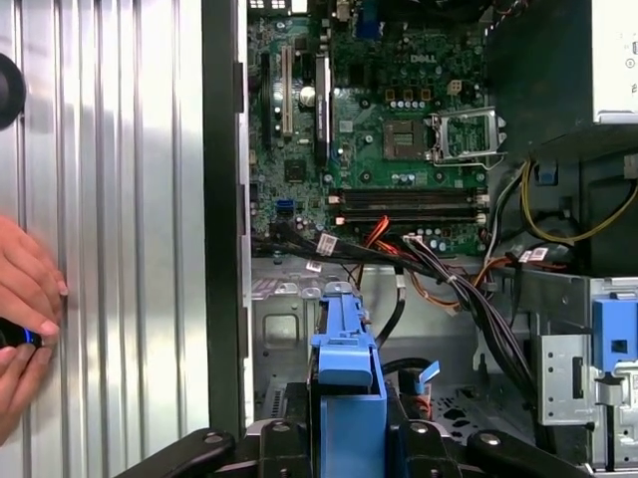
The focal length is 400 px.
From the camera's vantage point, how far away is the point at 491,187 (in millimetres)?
413

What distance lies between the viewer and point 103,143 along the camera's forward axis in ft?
1.32

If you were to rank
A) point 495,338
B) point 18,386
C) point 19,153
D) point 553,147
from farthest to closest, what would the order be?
point 19,153 > point 18,386 > point 553,147 > point 495,338

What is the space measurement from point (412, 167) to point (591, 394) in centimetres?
24.1

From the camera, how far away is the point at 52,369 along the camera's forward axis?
1.320ft

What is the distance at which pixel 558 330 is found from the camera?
29.3 centimetres

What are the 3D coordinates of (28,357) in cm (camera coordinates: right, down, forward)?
(-27.1, 10.7, 36.7)

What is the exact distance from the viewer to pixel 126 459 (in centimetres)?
40.9

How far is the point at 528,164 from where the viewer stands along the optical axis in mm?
393

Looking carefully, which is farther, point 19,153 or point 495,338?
point 19,153

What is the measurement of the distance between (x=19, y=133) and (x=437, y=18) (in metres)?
0.43

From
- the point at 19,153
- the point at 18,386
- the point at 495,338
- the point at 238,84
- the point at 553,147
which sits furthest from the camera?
the point at 19,153

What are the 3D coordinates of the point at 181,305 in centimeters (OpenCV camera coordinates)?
(-13.8, 6.4, 40.5)

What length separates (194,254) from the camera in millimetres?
404

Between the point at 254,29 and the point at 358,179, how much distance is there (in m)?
0.18

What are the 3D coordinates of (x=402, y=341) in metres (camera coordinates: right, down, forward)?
(0.090, 0.104, 0.418)

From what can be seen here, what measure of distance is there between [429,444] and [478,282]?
0.31m

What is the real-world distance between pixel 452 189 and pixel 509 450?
0.33 metres

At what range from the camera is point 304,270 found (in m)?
0.38

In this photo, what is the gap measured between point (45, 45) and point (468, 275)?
494 mm

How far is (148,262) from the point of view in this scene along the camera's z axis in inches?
15.90

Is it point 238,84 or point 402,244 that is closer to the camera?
point 238,84
